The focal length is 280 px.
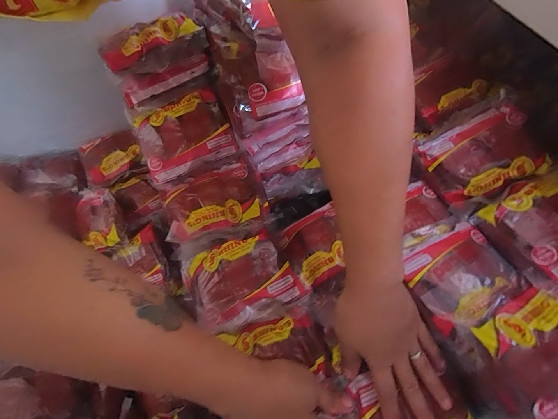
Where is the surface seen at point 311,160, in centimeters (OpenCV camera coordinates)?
(5.9, -8.8, 49.6)

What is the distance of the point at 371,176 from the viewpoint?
216 millimetres

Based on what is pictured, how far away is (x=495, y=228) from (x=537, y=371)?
147 millimetres

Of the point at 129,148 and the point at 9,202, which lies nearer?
the point at 9,202

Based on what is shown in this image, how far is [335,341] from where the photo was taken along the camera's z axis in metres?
0.323

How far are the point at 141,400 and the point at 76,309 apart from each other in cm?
26.8

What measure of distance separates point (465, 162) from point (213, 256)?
33.7cm

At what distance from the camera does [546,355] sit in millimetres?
246

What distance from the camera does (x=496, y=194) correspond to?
0.339 m

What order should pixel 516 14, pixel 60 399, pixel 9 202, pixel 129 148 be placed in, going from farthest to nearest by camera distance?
pixel 129 148 → pixel 60 399 → pixel 516 14 → pixel 9 202

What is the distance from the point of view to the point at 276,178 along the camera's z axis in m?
0.489

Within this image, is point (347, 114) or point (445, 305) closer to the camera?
point (347, 114)

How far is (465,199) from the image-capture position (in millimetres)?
352

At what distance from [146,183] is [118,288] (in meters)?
0.303

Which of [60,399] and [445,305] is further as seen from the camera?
[60,399]

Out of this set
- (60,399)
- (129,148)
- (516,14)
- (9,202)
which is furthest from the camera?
(129,148)

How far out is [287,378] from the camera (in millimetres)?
264

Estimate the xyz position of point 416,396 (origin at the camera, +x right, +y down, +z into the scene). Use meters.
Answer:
(0.140, 0.191, 0.280)

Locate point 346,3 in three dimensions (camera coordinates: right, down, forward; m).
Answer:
(0.042, -0.128, 0.171)

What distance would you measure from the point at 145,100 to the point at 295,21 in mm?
268

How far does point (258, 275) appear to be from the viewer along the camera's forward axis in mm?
331

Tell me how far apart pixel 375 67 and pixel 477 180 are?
250 millimetres

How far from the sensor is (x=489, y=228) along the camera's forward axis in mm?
328
